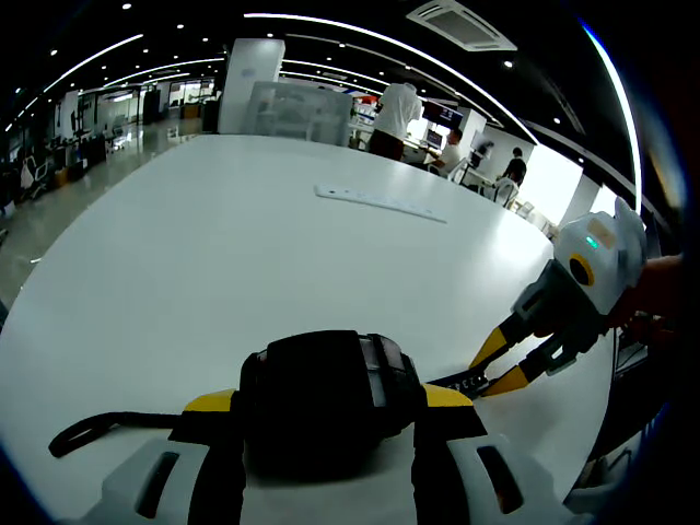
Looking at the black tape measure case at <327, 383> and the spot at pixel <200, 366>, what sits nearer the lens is the black tape measure case at <327, 383>.
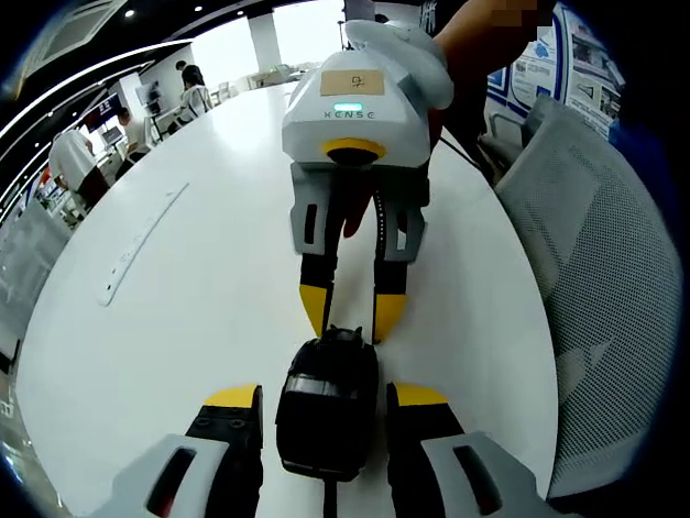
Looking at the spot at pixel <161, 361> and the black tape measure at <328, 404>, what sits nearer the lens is the black tape measure at <328, 404>.
